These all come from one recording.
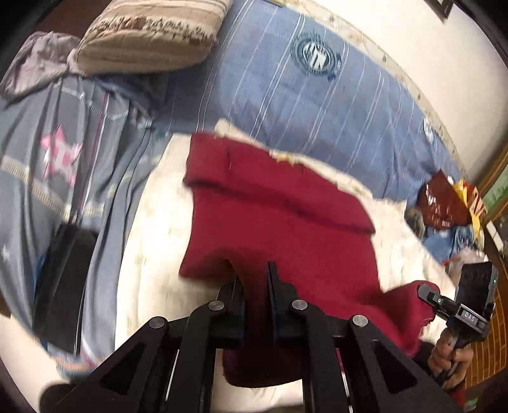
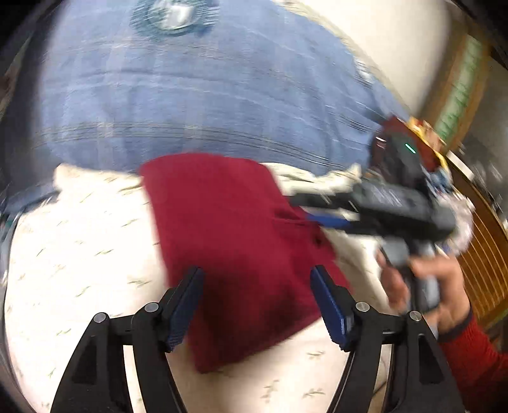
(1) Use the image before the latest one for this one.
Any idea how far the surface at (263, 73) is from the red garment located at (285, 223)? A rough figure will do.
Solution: 388 millimetres
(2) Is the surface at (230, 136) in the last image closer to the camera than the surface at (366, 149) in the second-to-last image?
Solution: Yes
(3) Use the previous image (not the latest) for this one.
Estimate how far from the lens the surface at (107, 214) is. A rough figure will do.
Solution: 212 millimetres
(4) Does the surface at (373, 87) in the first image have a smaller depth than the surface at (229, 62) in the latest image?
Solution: No
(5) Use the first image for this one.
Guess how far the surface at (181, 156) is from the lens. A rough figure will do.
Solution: 355 millimetres
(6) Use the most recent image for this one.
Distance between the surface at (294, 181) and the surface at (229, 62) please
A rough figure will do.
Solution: 287 millimetres
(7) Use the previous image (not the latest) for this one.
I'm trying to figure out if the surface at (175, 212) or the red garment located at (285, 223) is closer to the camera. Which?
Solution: The surface at (175, 212)
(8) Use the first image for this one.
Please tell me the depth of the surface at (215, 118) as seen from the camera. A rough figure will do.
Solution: 441 millimetres
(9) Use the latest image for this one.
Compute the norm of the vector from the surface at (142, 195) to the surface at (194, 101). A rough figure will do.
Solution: 177 millimetres
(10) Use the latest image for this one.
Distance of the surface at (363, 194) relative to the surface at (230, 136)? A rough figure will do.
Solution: 270 millimetres
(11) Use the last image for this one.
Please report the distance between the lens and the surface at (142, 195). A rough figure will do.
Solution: 268 millimetres
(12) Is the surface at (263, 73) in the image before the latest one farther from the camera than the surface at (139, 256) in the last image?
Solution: Yes
